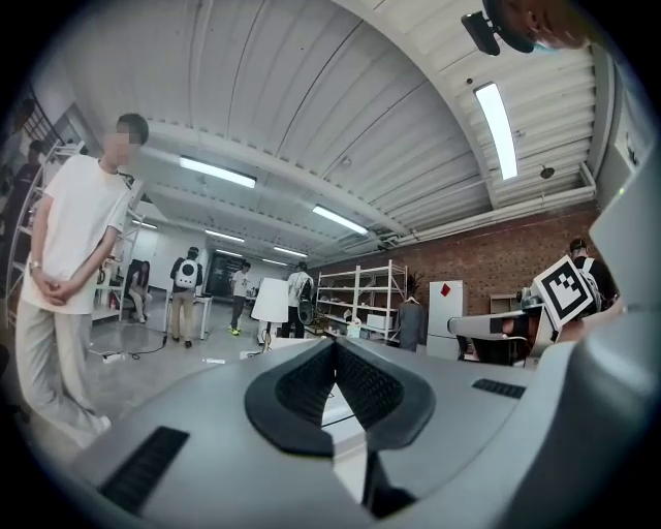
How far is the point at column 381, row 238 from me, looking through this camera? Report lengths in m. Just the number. 3.67
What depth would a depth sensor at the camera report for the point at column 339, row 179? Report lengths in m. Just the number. 2.27
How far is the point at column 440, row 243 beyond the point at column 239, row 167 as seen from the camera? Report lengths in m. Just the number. 0.77
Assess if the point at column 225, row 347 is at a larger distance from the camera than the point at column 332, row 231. no
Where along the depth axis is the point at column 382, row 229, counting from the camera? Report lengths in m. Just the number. 3.71
